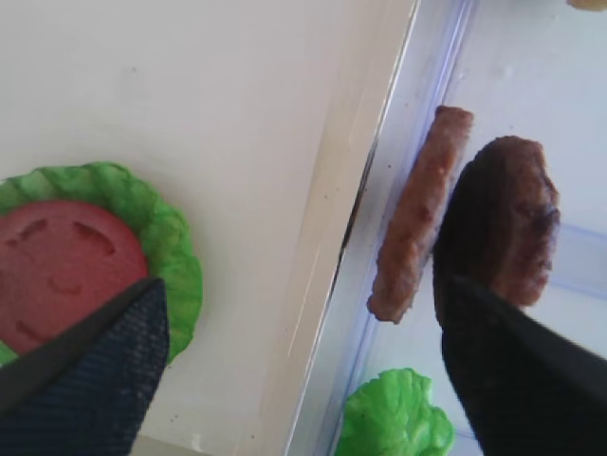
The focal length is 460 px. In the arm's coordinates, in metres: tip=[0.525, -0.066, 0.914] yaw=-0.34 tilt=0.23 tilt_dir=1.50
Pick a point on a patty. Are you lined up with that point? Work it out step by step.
Patty: pixel (415, 220)
Going straight down, the gripper lands at: (318, 223)
Offset right in the image ≈ 0.035 m
Offset up in the image ≈ 0.018 m
Image right, in the arm's axes = (cos(yaw), sin(yaw)) = (cos(-0.34), sin(-0.34)) = (0.943, -0.333)
Image up, in the arm's axes = (-sin(yaw), cos(yaw)) = (0.333, 0.943)
Move = offset right * image right + offset up * image up = 0.035 * (0.943, -0.333) + 0.018 * (0.333, 0.943) = (0.039, 0.005) m
Goal = tip + move = (0.525, -0.066) + (0.039, 0.005) = (0.564, -0.061) m
Distance to move = sqrt(0.039^2 + 0.005^2) = 0.039 m
Lined up (within 0.02 m)? 0.039 >= 0.02, so no
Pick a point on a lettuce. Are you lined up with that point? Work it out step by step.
Lettuce: pixel (104, 184)
Going straight down, the gripper lands at: (318, 223)
Offset right in the image ≈ -0.104 m
Offset up in the image ≈ 0.022 m
Image right, in the arm's axes = (cos(yaw), sin(yaw)) = (cos(-0.34), sin(-0.34)) = (0.943, -0.333)
Image up, in the arm's axes = (-sin(yaw), cos(yaw)) = (0.333, 0.943)
Move = offset right * image right + offset up * image up = -0.104 * (0.943, -0.333) + 0.022 * (0.333, 0.943) = (-0.091, 0.055) m
Goal = tip + move = (0.525, -0.066) + (-0.091, 0.055) = (0.434, -0.011) m
Distance to move = sqrt((-0.091)^2 + 0.055^2) = 0.106 m
Lined up (within 0.02 m)? 0.106 >= 0.02, so no
